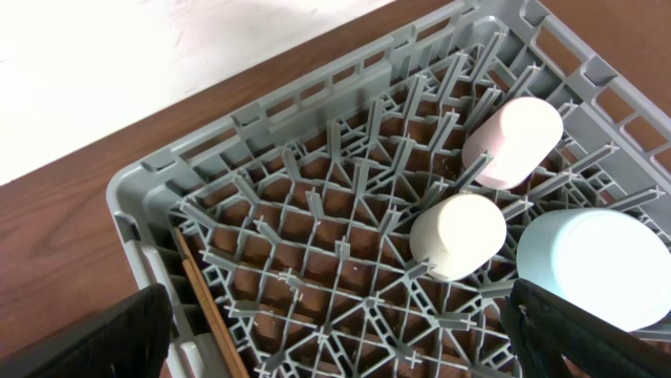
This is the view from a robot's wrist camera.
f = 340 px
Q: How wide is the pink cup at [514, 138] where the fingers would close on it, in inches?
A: 2.6 in
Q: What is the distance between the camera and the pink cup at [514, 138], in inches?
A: 12.2 in
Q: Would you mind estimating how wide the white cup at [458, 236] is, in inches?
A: 3.1 in
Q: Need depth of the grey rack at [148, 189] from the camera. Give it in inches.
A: 13.7 in
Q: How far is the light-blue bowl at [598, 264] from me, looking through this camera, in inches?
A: 10.8 in
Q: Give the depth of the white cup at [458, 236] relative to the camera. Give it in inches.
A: 10.9 in
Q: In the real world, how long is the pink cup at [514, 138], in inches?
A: 4.0 in
